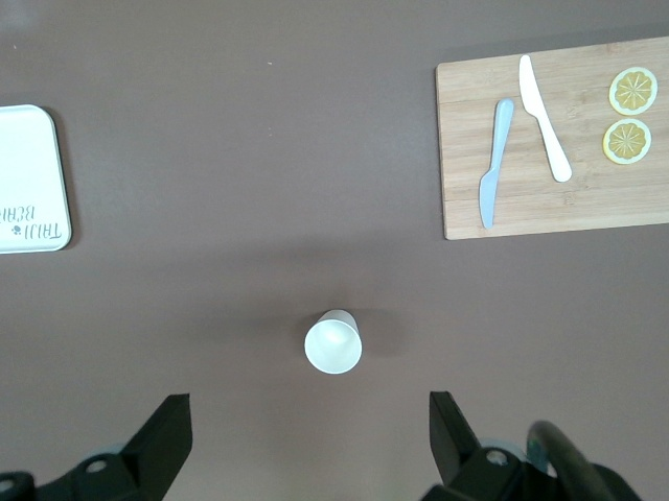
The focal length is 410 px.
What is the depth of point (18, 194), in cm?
62.2
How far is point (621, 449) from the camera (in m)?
0.611
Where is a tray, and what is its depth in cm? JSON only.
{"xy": [31, 177], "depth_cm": 61.7}
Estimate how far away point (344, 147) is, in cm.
57.9
